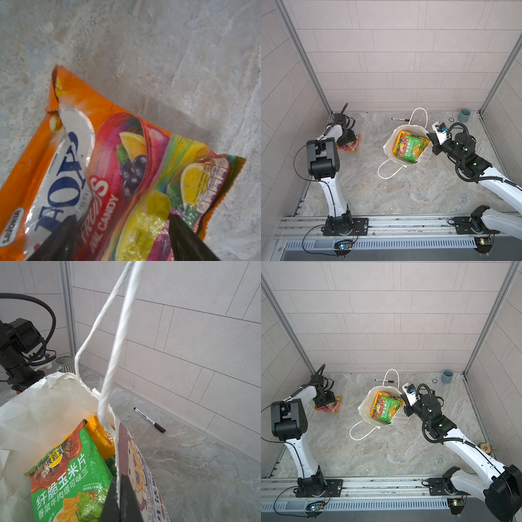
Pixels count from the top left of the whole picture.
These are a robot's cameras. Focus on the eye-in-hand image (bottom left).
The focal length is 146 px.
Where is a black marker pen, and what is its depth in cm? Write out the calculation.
Location: (147, 419)
Edges: (134, 407), (164, 431)
Apparent size = √((164 − 134)² + (431 − 407)²) = 38 px
True size ≈ 13.8 cm
Depth = focal length × true size ÷ apparent size = 146 × 13.8 ÷ 38 = 53.0 cm
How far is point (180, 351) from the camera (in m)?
0.48
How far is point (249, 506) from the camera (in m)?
0.35
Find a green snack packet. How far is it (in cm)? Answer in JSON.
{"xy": [72, 464], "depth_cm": 18.9}
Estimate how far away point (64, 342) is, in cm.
78.0
